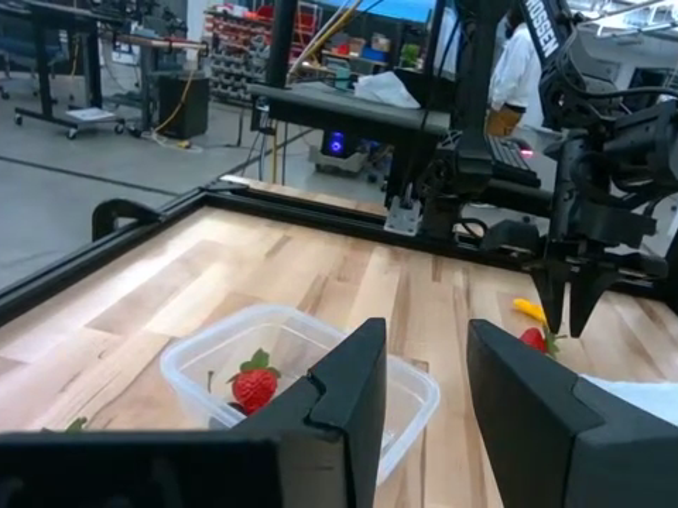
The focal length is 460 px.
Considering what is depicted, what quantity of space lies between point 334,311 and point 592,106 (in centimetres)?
32.8

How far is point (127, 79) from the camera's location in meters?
3.886

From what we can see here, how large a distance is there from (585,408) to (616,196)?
1.388ft

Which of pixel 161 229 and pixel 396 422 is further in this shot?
pixel 161 229

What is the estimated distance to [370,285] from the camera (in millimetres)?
562

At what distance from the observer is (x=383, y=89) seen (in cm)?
85.5

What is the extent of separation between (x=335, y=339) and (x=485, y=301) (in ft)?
0.898

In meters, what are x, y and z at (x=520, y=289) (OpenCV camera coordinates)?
(0.253, 0.050, 0.614)

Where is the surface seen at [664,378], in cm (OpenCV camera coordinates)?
(36.5, 14.0, 47.3)

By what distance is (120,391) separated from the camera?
35.2 cm

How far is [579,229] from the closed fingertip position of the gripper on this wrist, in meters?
0.369

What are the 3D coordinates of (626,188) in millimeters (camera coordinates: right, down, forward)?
(271, -62, 404)

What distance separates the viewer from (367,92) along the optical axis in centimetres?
86.7

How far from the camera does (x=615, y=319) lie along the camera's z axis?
1.930 ft

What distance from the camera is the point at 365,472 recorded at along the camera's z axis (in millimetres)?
73

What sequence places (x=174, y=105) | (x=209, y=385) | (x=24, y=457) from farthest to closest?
(x=174, y=105) → (x=209, y=385) → (x=24, y=457)

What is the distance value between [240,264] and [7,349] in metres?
0.239

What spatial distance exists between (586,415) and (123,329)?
424 millimetres

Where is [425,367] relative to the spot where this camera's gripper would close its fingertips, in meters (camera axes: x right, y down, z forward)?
(0.062, 0.088, 0.321)

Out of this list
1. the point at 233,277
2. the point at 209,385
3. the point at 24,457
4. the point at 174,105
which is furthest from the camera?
the point at 174,105

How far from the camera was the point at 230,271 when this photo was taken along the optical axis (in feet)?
1.771

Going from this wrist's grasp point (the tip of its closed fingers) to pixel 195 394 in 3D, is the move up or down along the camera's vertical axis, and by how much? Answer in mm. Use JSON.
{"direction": "down", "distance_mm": 66}

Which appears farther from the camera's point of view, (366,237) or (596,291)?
(366,237)

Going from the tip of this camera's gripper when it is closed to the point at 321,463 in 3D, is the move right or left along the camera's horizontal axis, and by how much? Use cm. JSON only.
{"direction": "left", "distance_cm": 2.3}

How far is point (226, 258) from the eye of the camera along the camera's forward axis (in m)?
0.568

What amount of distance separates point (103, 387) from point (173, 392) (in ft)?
0.159
